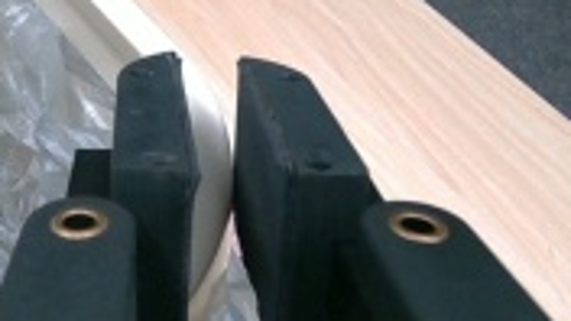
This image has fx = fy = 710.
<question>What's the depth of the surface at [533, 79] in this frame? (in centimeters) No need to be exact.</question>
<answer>147 centimeters</answer>
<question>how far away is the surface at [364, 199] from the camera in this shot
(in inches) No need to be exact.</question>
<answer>3 inches</answer>
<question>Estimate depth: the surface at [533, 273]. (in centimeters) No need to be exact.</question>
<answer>49 centimeters</answer>
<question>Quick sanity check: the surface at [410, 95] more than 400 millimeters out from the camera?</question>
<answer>Yes</answer>
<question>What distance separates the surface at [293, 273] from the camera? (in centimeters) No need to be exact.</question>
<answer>8 centimeters</answer>
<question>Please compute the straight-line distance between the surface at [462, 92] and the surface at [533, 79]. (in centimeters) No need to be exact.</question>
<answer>96 centimeters</answer>
